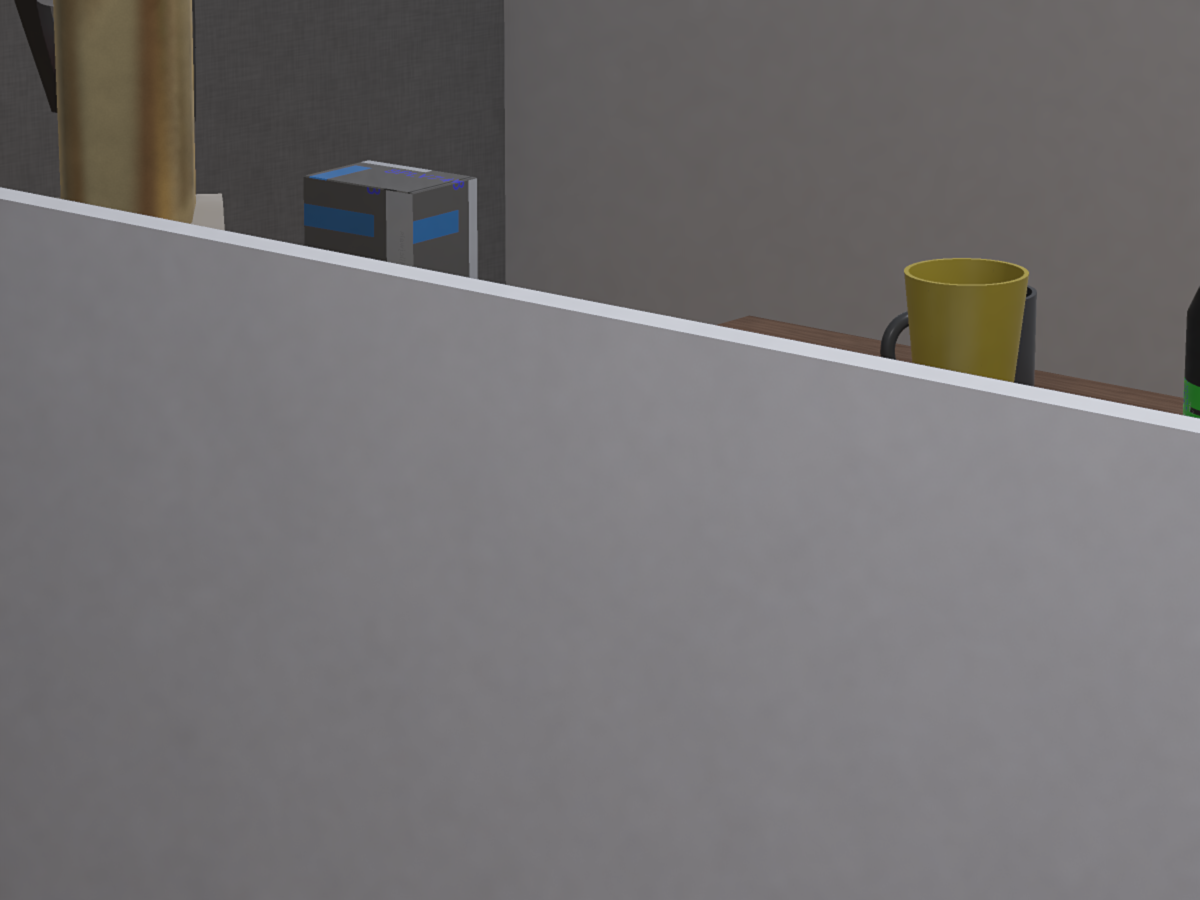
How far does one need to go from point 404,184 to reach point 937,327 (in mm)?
356

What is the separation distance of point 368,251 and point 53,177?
3494 millimetres

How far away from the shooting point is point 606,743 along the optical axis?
200.5cm

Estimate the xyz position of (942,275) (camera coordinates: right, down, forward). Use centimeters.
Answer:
(22.6, -11.5, 275.4)

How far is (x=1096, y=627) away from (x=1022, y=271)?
942mm

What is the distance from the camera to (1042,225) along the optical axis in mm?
5968

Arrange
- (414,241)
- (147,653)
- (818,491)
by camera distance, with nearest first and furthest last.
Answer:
(818,491)
(147,653)
(414,241)

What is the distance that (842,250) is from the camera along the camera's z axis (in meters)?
6.25

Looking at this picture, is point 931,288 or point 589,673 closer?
point 589,673

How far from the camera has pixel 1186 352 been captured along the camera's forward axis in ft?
7.53

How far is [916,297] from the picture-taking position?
8.866 ft

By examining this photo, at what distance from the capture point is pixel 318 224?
2683 mm

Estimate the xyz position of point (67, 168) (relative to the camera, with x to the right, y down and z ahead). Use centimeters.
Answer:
(-30.4, -16.1, 238.5)

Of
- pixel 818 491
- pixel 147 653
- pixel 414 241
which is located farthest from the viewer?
pixel 414 241

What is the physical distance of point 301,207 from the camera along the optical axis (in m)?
6.44

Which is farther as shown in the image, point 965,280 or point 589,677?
point 965,280

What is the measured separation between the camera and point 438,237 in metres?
2.66

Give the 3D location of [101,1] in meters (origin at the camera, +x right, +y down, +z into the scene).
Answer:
(-0.276, -0.248, 2.312)

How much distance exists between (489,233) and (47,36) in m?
3.84

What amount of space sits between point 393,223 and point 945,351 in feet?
1.20

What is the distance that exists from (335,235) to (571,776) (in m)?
0.73

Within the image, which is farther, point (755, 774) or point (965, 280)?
point (965, 280)

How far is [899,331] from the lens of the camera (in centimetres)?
280.2
